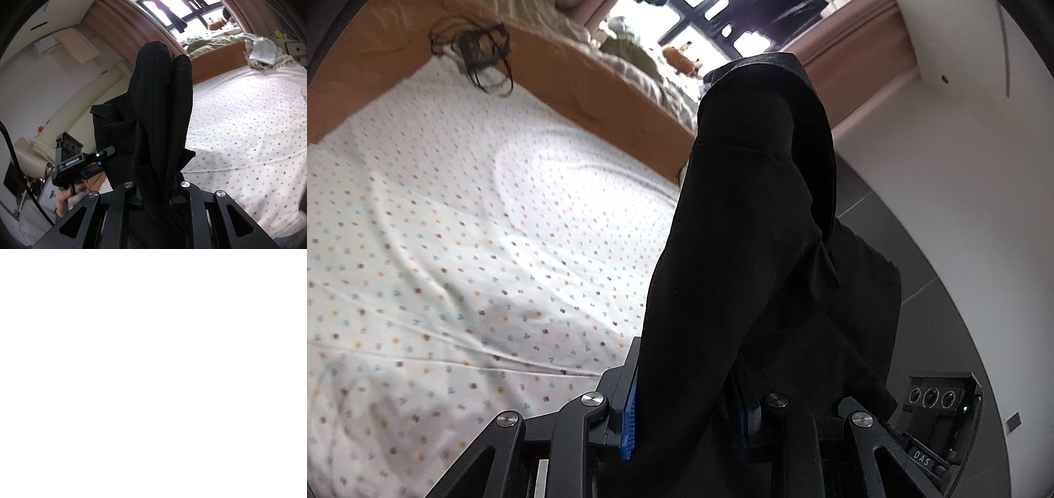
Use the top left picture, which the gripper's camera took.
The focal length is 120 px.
[INFO] more distant: the spot at pixel [55, 132] or the white sheet at [249, 134]: the spot at pixel [55, 132]
[INFO] d(the white sheet at [249, 134], the spot at pixel [128, 51]): 76 inches
[INFO] measured distance the spot at pixel [166, 32] to the spot at pixel [55, 132]: 70 inches
